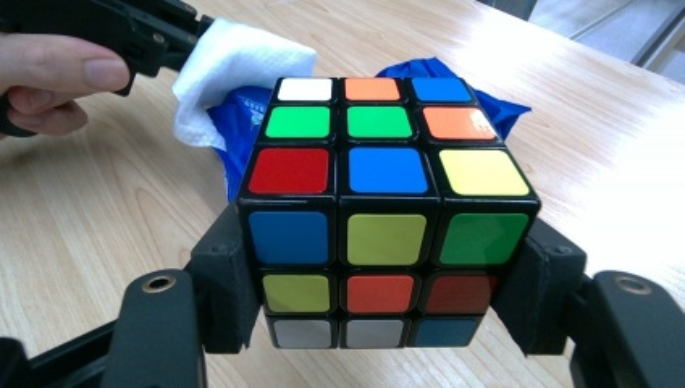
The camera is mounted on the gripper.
From this photo, how wide is the colour cube in cm? Digits only. -> 5.8
distance from camera to the colour cube in cm? Digits only. -> 6.8
